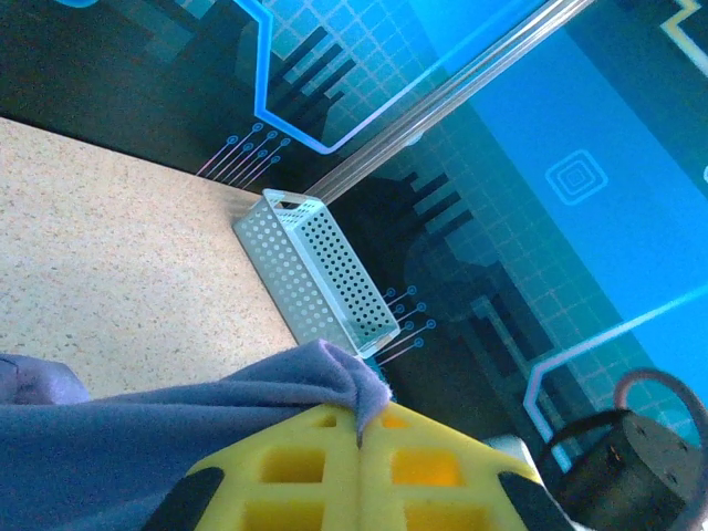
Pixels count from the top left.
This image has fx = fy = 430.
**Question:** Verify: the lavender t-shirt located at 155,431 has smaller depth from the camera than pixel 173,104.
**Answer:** yes

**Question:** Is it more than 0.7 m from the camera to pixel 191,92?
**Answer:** no

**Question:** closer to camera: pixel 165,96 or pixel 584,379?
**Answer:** pixel 165,96

